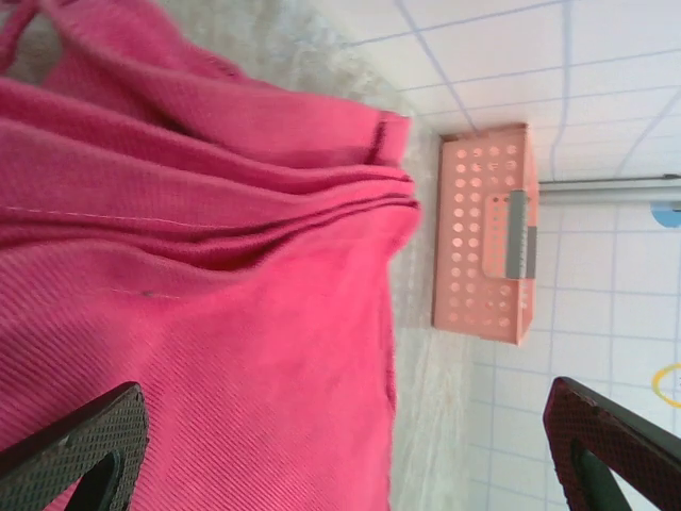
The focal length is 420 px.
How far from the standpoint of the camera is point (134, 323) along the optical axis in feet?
0.354

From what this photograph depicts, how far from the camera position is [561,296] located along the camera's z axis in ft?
2.196

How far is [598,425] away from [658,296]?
0.693m

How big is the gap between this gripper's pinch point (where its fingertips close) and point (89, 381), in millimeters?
60

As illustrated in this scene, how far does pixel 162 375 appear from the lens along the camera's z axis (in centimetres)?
12.1

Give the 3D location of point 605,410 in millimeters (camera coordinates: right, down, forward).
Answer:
(48, 27, 75)

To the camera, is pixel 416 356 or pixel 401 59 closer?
pixel 401 59

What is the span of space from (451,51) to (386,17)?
5.6cm

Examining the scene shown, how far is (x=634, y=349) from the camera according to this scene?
24.71 inches

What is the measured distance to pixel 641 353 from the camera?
624mm

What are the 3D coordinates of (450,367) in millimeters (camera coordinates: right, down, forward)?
(138, 134, 514)

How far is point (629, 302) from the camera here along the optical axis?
2.074 ft

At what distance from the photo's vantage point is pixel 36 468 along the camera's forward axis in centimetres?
6.3

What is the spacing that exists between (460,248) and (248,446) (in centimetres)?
31.0

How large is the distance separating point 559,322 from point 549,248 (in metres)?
0.120

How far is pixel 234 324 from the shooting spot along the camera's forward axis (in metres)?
0.145

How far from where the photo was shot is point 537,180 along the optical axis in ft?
2.156

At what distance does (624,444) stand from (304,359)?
13.1 cm

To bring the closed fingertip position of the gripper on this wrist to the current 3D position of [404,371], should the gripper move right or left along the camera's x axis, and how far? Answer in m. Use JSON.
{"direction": "right", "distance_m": 0.054}

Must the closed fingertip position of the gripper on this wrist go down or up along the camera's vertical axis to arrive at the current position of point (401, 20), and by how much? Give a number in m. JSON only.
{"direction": "up", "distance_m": 0.161}

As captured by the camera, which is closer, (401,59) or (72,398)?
(72,398)

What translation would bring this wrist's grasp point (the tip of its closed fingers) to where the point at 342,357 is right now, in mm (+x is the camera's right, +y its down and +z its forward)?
(0, 17, 116)

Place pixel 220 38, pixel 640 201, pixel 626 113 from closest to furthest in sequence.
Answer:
pixel 220 38 → pixel 626 113 → pixel 640 201

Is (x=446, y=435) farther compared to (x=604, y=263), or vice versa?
(x=604, y=263)

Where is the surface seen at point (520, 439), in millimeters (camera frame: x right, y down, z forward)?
(301, 298, 686)

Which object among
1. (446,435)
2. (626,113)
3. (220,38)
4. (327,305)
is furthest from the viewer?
(446,435)

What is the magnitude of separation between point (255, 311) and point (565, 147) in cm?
44.5
